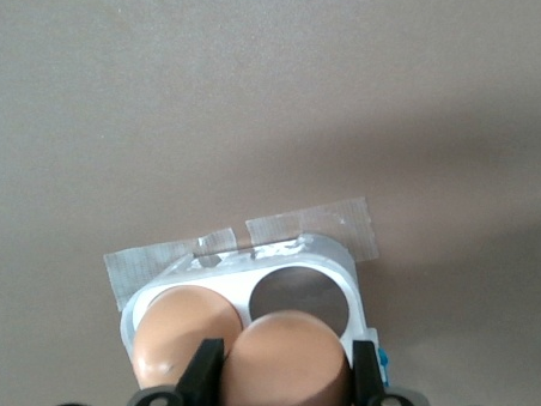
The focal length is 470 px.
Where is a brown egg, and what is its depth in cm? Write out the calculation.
Pixel: (186, 315)
Endpoints: (132, 360), (228, 302)
Size in pixels = √((228 − 132)² + (360 − 302)²) = 112 px
Actual size ≈ 4.3 cm
Depth = focal length × actual size / size in pixels = 470 × 4.3 / 112 = 18.0 cm
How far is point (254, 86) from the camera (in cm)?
20.2
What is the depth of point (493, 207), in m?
0.207
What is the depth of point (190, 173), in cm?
21.3
